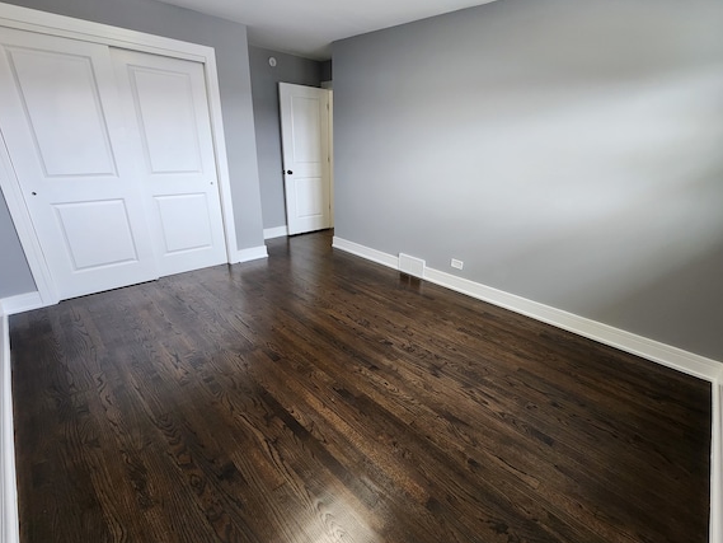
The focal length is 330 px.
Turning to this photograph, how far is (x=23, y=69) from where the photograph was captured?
2.59m

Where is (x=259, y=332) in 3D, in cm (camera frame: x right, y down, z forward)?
(-79, 48, 262)

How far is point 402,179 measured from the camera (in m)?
3.66

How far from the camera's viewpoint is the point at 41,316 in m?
2.84

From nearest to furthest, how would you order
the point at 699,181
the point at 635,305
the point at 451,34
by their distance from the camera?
the point at 699,181
the point at 635,305
the point at 451,34

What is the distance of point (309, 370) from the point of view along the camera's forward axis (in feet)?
7.21

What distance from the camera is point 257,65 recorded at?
4361 millimetres

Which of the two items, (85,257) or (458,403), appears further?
(85,257)

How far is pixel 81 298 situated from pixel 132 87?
6.52 ft

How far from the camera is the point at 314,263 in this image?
4.13m

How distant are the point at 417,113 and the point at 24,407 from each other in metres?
3.67

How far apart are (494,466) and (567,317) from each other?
65.0 inches

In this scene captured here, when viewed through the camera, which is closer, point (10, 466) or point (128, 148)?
point (10, 466)

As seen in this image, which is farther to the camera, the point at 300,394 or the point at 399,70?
the point at 399,70

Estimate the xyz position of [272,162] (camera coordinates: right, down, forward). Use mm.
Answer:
(-1296, -1611, 4894)

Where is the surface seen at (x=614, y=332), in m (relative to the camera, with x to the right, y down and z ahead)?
(1.95, 0.47, 2.45)

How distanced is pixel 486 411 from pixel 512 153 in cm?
207

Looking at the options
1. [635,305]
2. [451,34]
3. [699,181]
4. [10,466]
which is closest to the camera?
[10,466]

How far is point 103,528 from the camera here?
131 centimetres

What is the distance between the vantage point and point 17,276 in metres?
2.84

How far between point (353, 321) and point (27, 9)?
3.33m

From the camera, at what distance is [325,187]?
549cm

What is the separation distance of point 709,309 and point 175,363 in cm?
352
